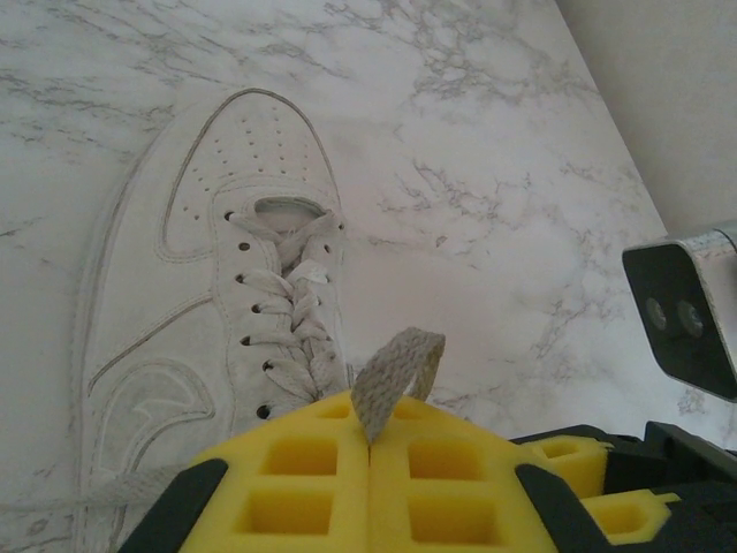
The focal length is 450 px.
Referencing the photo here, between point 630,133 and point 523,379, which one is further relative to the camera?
point 630,133

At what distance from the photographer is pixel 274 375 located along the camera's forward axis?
0.450 ft

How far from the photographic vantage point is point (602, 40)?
639mm

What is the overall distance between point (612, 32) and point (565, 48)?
0.333 ft

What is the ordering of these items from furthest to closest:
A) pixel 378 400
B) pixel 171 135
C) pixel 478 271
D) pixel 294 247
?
pixel 478 271 > pixel 171 135 > pixel 294 247 > pixel 378 400

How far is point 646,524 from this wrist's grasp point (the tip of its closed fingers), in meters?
0.07

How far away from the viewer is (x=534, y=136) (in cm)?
45.2

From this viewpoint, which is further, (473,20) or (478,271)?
(473,20)

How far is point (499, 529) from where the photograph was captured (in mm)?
56

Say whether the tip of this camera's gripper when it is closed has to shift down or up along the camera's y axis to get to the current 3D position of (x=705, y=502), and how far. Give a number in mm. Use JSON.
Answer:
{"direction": "down", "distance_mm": 22}

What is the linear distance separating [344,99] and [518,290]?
0.629ft

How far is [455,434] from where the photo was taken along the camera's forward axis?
0.07m

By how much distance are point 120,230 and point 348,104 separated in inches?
7.44

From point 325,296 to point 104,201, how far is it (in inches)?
4.57

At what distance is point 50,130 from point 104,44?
6.0 centimetres

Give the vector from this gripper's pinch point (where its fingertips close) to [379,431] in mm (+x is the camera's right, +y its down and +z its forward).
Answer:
(1, -5, -23)

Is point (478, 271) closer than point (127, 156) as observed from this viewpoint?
No

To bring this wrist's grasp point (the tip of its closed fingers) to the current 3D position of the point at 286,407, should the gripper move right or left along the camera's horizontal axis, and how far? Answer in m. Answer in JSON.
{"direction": "left", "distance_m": 0.025}

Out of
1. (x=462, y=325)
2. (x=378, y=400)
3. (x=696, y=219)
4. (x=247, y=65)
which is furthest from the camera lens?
(x=696, y=219)

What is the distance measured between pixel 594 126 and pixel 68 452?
60.8cm

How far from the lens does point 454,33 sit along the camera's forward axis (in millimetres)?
431

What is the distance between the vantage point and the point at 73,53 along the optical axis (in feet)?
0.70

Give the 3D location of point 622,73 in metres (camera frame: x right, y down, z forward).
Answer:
(0.358, -0.282, 0.625)

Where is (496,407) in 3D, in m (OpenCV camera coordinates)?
(0.085, 0.086, 0.293)

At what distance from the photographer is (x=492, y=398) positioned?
0.963 ft

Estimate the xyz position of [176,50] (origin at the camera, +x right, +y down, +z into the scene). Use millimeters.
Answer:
(-105, -124, 247)

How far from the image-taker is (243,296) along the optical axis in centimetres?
15.4
